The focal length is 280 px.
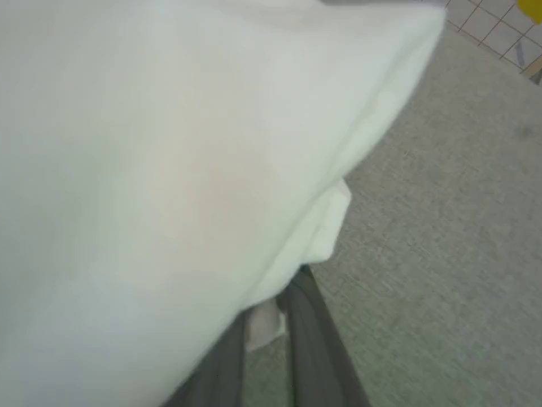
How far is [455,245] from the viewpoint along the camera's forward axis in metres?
0.109

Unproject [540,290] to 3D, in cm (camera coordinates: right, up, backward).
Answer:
(10.3, -3.4, -10.8)

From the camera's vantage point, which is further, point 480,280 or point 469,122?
point 469,122

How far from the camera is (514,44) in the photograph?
52.7 cm

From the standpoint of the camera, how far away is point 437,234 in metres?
0.109

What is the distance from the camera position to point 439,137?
0.128 m

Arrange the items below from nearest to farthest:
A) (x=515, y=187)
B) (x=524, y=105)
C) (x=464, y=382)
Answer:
(x=464, y=382) → (x=515, y=187) → (x=524, y=105)

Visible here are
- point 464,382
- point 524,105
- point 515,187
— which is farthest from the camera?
point 524,105

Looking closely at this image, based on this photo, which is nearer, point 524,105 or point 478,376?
point 478,376

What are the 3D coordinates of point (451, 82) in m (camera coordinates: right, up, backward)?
(0.090, 0.060, -0.142)

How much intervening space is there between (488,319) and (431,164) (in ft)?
0.204

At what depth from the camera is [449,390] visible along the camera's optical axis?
9.2 cm

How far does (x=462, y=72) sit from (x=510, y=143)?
0.044 metres

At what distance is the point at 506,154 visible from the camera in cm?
13.0

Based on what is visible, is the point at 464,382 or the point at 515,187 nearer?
the point at 464,382

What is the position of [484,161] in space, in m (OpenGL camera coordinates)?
(0.094, 0.018, -0.126)

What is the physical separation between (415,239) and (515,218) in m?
0.049

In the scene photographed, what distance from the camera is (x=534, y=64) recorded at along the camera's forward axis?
53.3 cm

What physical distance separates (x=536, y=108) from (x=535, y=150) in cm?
2.9

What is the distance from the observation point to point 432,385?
0.092m

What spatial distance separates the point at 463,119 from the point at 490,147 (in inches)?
0.68

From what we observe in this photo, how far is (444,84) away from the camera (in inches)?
5.52

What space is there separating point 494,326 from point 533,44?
26.14 inches
